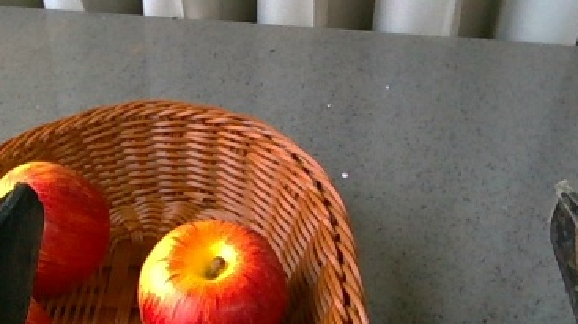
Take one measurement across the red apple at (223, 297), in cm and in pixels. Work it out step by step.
Real size: about 7.1 cm
Opposite edges: (137, 297), (287, 297)
Apparent size = 287 - 137 = 150 px
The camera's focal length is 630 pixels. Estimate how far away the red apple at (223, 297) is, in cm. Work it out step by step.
Depth = focal length * real size / apparent size = 630 * 7.1 / 150 = 29.8 cm
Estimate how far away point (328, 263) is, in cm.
31.9
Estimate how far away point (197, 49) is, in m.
0.655
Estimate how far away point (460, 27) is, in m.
0.682
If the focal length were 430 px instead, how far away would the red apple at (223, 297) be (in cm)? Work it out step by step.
Depth = focal length * real size / apparent size = 430 * 7.1 / 150 = 20.4 cm
